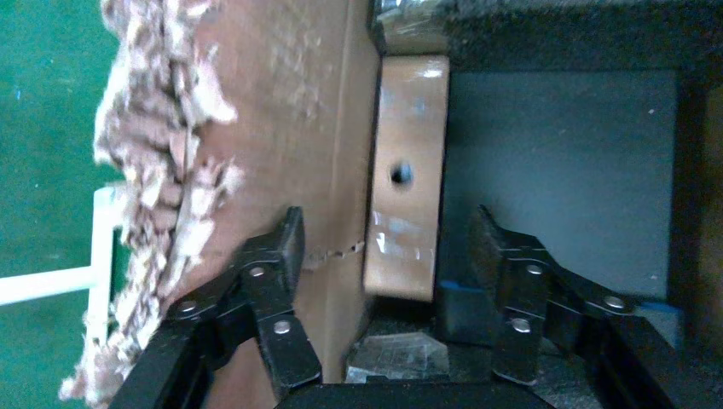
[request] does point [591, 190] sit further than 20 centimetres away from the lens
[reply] yep
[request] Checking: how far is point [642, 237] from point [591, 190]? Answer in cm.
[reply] approximately 4.4 centimetres
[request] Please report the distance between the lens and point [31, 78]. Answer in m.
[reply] approximately 0.334 metres
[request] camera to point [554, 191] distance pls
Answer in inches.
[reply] approximately 10.0 inches
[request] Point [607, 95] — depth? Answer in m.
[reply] approximately 0.246 metres
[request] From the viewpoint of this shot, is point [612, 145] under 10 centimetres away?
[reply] nope
